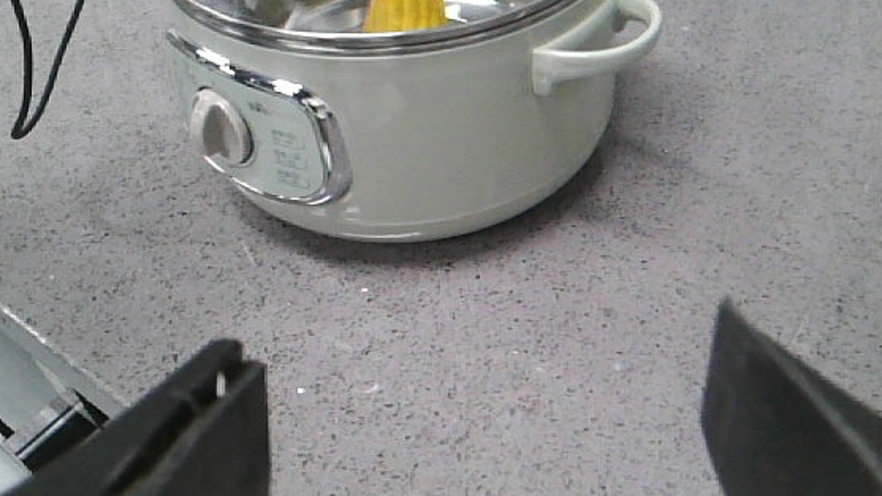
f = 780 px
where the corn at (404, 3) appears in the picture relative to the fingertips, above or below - above
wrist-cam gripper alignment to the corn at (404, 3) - left 4 centimeters / up 1 centimeter
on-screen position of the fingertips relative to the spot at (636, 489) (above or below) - above
